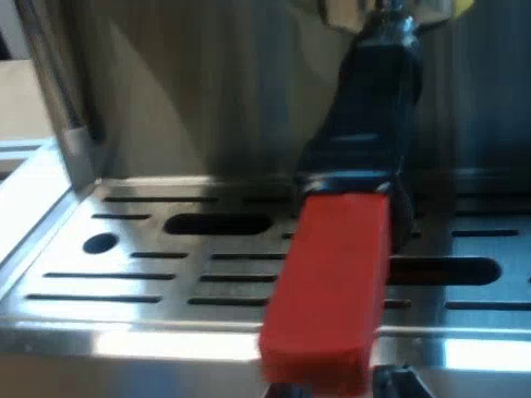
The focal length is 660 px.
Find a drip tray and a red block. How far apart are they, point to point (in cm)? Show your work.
Drip tray: at (522, 288), depth ≈ 26.3 cm
Red block: at (326, 303), depth ≈ 12.6 cm
Gap across the image ≈ 7.6 cm
Depth gap = 26.3 - 12.6 = 13.7 cm
Total distance = √(gap across the image² + depth gap²) = √(7.6² + 13.7²) = 15.7 cm
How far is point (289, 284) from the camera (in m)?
0.132
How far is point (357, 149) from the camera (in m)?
0.157
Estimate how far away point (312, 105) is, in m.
0.330
